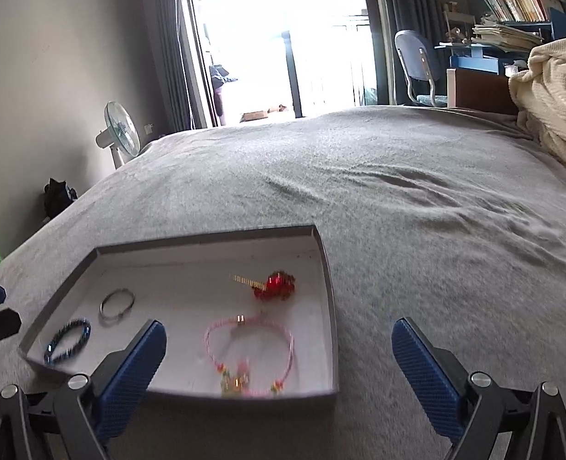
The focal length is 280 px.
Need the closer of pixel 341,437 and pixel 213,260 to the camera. That's pixel 341,437.
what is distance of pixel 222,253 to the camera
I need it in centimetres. Depth: 31.7 cm.
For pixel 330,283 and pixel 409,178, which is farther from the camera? That would be pixel 409,178.
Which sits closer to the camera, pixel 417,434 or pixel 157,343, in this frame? Looks like pixel 157,343.
